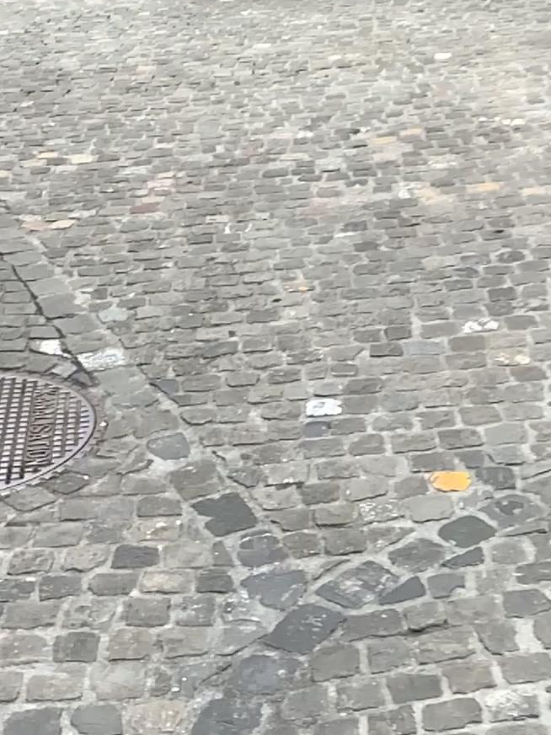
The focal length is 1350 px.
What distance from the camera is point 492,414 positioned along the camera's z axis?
10.7ft

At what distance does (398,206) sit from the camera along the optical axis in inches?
183

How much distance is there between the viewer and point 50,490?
10.1 feet

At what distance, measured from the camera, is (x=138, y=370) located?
3652 millimetres

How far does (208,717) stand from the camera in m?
2.32

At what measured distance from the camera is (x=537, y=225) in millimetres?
4379

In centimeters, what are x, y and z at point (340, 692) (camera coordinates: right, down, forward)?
(11, 57, 234)

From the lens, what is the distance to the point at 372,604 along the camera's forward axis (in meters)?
2.57

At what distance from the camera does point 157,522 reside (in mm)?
2935

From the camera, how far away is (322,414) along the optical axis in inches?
131
